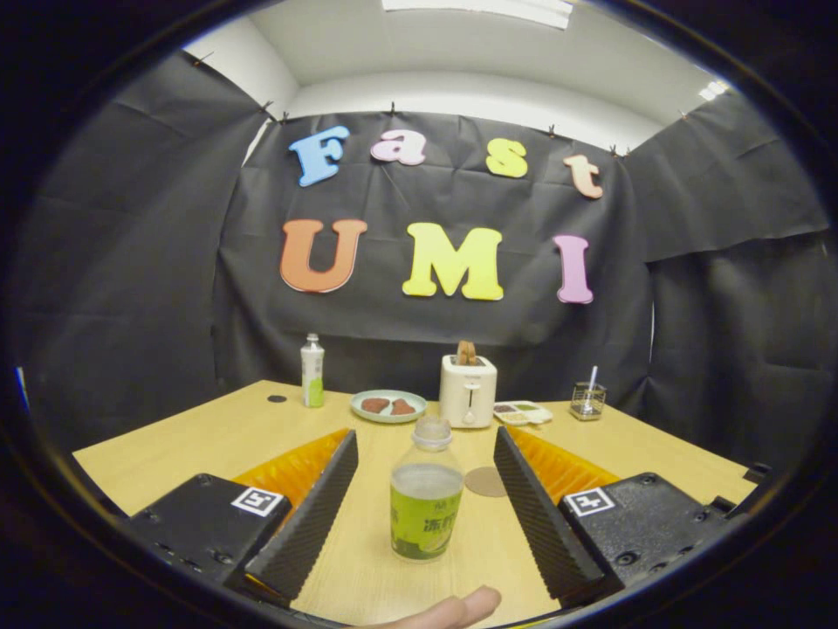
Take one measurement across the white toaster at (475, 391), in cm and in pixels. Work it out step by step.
Actual size ≈ 12.7 cm
Endpoints: (440, 390), (495, 392)
Size in the image = √((495 − 440)² + (392 − 390)²) = 55 px
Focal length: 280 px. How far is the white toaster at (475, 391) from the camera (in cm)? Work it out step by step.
Distance from the camera = focal length × actual size / size in the image = 280 × 12.7 / 55 = 64.7 cm
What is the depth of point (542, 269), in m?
0.959
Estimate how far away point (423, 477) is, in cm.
17.0
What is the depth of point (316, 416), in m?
0.603
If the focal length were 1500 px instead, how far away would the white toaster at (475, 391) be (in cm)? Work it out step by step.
Distance from the camera = focal length × actual size / size in the image = 1500 × 12.7 / 55 = 346.4 cm
